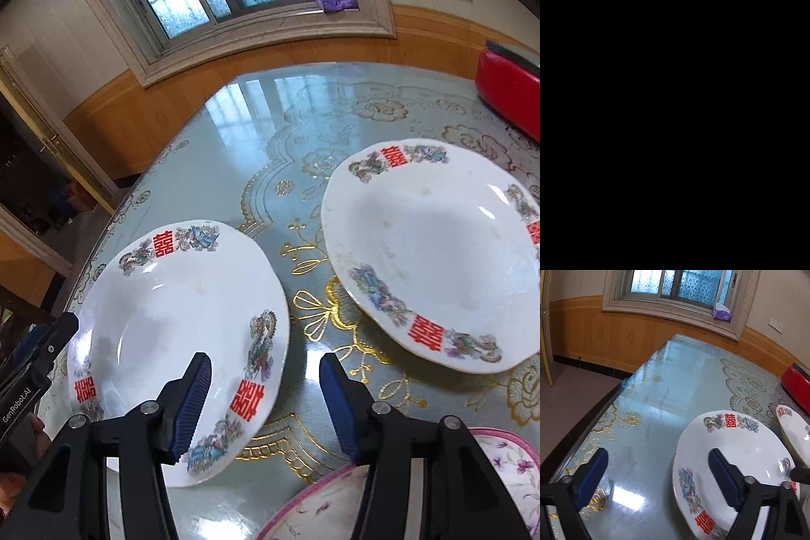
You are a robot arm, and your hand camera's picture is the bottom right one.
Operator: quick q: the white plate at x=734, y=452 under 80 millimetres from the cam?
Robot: nope
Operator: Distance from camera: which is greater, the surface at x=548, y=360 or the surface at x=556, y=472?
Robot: the surface at x=548, y=360
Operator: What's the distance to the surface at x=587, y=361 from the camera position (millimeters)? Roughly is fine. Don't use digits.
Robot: one thousand five hundred seventy-five millimetres
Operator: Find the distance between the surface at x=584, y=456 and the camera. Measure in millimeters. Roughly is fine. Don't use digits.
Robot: one hundred thirty-four millimetres
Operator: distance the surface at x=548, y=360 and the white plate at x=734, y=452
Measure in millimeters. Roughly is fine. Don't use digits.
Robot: two thousand six hundred thirty-six millimetres
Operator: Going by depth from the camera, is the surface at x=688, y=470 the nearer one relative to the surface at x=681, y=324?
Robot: yep
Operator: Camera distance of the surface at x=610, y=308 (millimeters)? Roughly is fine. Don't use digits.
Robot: one thousand one hundred twenty millimetres
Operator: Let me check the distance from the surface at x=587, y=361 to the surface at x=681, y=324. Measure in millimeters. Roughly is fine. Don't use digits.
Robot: one thousand two hundred seventy-seven millimetres
